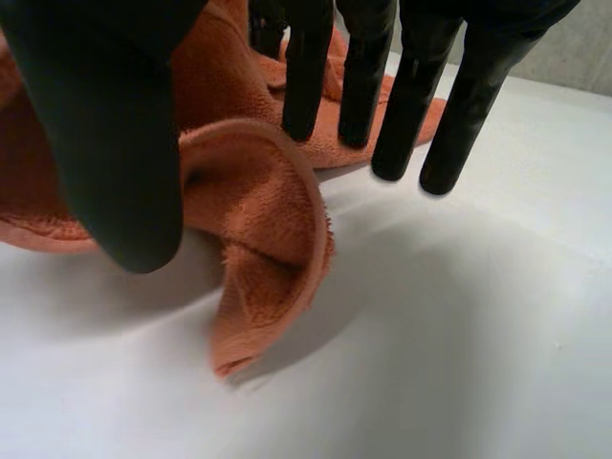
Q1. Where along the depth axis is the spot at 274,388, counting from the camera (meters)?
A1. 0.171

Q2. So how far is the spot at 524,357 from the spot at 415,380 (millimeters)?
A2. 55

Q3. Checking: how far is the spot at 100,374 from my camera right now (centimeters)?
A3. 18.3

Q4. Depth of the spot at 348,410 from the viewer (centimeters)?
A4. 16.2

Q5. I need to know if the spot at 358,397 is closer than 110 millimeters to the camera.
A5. No

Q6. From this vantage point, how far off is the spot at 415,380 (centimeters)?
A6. 17.1

